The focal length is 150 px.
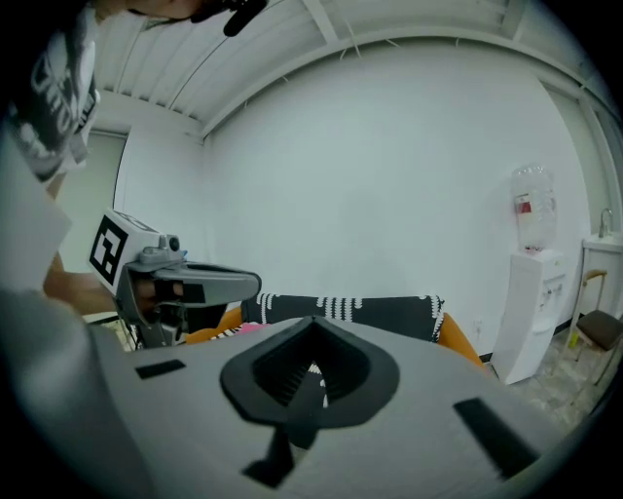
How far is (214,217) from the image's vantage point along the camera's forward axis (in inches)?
60.81

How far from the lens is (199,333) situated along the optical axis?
856 millimetres

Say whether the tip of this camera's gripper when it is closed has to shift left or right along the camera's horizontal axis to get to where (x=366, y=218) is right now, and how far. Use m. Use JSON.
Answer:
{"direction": "right", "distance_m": 0.334}

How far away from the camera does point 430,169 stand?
2.234 ft

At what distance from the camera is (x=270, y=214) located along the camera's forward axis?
1184mm

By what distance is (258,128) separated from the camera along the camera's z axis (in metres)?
1.193

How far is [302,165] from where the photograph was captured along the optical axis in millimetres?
1030

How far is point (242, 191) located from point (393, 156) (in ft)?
4.314

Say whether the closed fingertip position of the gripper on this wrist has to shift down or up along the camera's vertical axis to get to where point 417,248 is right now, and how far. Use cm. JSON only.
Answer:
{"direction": "up", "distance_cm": 4.8}

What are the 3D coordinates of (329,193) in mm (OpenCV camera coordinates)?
(105, -366, 964)

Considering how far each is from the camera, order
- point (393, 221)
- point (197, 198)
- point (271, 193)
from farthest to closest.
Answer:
point (197, 198), point (271, 193), point (393, 221)

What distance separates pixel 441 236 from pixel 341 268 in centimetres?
65.5

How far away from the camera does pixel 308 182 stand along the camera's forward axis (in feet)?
3.355

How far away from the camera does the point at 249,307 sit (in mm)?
1261

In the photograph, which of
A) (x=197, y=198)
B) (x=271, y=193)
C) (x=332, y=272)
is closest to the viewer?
(x=332, y=272)

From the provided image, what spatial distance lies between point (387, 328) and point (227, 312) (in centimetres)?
130.5

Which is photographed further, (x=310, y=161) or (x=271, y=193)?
(x=271, y=193)

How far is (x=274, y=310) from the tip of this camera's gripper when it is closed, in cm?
118.6

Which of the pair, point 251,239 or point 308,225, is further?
point 251,239

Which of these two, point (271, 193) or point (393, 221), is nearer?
point (393, 221)

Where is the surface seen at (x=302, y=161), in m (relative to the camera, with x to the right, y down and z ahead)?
(-0.090, -0.655, 1.027)

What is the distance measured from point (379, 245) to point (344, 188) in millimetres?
429

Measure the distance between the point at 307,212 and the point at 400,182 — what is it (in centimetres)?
64.9

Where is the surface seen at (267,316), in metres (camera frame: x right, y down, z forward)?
(-0.402, 0.593, 1.161)

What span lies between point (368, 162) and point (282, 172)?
662mm

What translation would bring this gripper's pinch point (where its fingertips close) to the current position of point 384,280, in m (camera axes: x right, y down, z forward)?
(0.445, 0.155, 0.753)

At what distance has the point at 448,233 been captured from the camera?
26.57 inches
